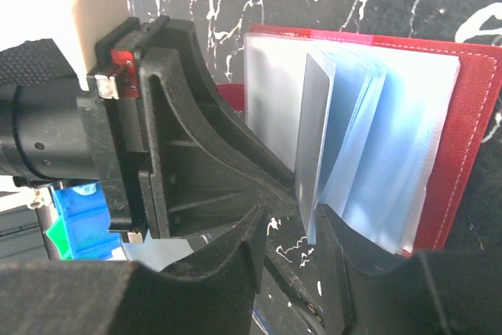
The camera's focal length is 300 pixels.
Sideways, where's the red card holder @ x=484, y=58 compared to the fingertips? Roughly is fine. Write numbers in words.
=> Right eight centimetres.
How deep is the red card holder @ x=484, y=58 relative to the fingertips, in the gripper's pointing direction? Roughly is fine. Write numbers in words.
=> Three centimetres.
